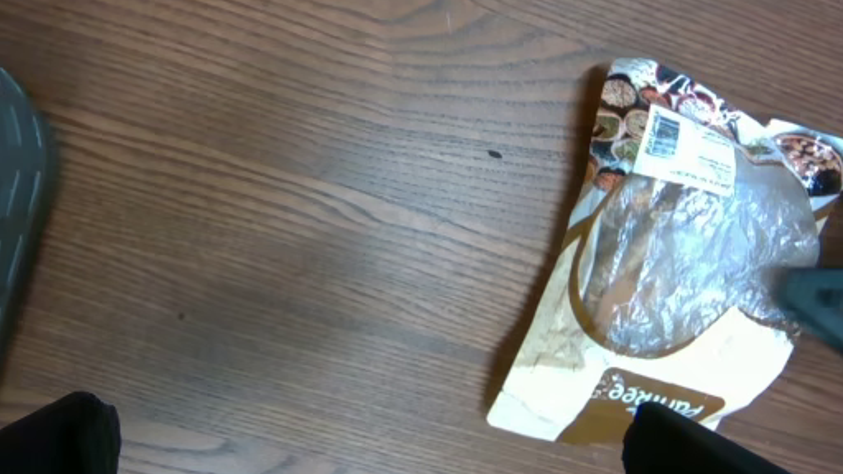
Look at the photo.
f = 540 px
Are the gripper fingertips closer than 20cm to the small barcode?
no
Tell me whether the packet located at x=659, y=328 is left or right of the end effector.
right
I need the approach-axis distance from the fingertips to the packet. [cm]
16.0cm
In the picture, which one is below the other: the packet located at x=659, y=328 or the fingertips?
the fingertips
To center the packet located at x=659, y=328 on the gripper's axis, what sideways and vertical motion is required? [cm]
right: 15.3cm / down: 9.4cm
